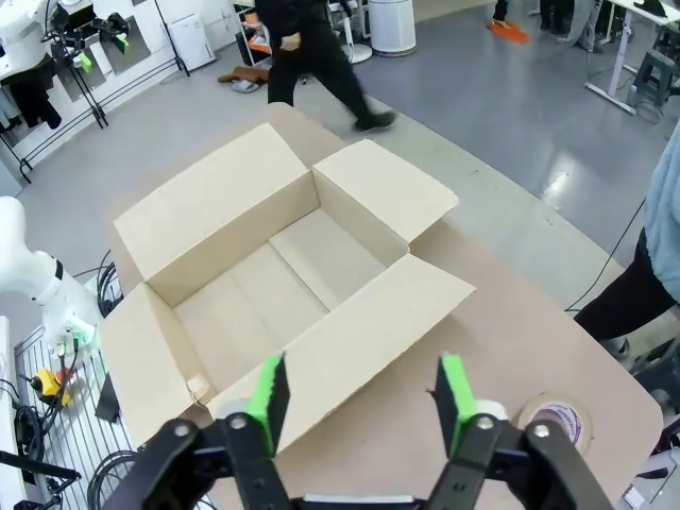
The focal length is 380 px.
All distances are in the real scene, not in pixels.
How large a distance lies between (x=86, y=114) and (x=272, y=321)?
3910mm

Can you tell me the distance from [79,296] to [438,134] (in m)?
2.08

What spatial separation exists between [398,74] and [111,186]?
237.9 cm

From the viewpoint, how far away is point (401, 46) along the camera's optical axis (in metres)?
2.82

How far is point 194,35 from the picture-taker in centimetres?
314.8

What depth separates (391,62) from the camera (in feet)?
9.37

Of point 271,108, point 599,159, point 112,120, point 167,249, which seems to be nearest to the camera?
point 167,249

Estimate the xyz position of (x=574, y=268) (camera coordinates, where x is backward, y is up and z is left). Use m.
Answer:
(-1.523, -0.021, -1.083)

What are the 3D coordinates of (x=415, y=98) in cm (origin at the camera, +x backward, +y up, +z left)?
(-247.0, 117.0, -53.5)

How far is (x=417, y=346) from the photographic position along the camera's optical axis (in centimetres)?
54.8

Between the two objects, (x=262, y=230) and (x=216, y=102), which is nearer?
(x=262, y=230)

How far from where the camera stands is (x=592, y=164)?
1890 mm

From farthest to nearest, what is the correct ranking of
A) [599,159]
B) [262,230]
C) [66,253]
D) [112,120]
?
[112,120]
[66,253]
[599,159]
[262,230]

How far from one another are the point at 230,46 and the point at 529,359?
4379 millimetres

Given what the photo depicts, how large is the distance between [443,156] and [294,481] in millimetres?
1958

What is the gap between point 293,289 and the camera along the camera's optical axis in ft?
2.08

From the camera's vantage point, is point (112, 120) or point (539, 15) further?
point (539, 15)

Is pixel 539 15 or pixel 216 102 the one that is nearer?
pixel 216 102

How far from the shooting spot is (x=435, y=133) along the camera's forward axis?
2204mm

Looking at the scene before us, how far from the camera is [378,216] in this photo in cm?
55.6

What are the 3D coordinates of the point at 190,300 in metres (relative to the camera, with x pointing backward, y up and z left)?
(-0.655, -0.067, 0.274)

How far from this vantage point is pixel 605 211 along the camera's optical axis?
1678 mm

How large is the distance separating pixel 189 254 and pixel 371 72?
106.09 inches
